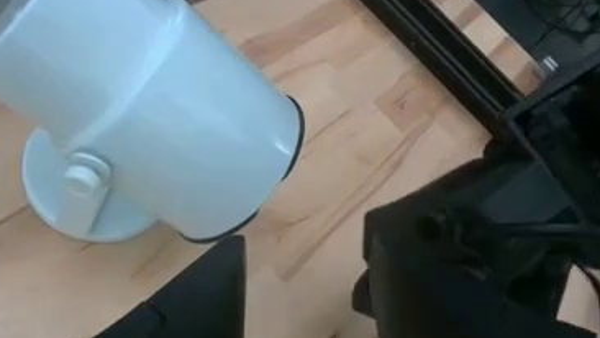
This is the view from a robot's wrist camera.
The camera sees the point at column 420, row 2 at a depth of 63 cm.
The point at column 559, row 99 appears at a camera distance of 26 cm.
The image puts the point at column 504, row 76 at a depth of 63 cm.
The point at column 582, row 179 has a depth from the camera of 24 cm.
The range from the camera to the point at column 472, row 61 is 63 cm.
